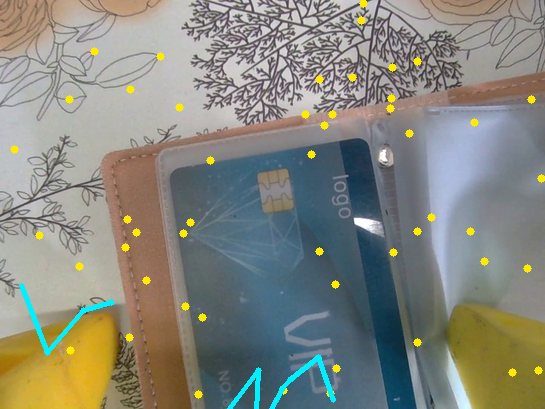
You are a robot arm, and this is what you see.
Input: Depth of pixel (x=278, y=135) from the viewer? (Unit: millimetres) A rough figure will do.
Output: 93
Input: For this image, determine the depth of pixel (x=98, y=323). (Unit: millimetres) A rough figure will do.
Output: 86
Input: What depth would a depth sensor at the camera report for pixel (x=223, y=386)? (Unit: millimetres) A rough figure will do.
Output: 86
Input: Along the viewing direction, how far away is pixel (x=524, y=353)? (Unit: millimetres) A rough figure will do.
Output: 66
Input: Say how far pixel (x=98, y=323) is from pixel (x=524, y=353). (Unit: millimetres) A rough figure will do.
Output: 99
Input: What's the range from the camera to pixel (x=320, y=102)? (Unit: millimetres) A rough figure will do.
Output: 101
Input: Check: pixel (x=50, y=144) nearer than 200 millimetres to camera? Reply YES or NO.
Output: YES
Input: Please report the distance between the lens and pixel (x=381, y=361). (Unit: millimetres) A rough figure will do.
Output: 86
